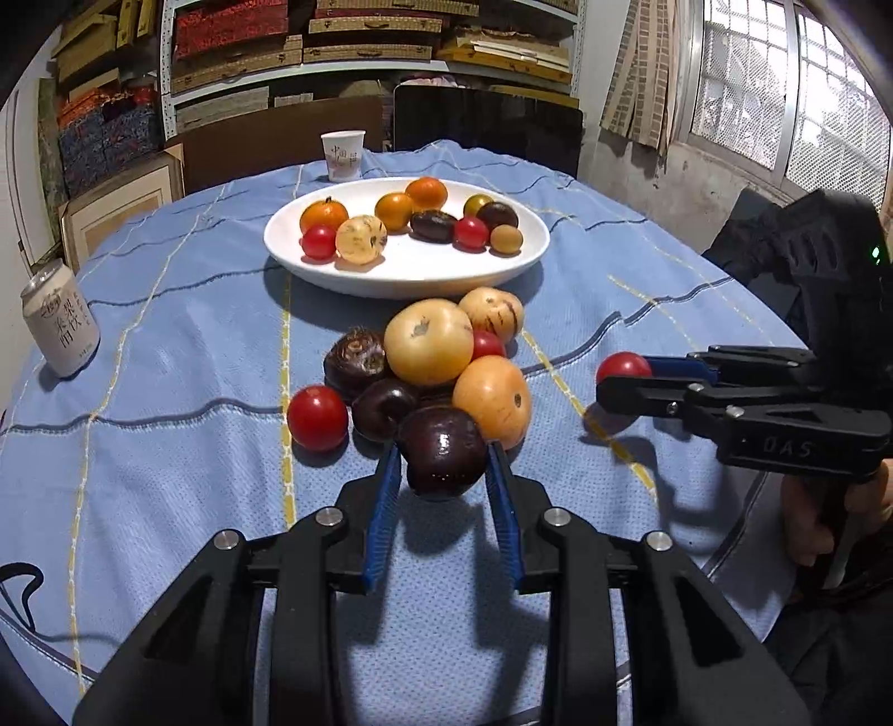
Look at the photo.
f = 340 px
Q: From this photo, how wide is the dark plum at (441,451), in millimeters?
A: 27 mm
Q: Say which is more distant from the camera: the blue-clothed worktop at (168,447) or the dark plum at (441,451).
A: the blue-clothed worktop
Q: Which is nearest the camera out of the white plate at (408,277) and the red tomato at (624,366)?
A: the red tomato
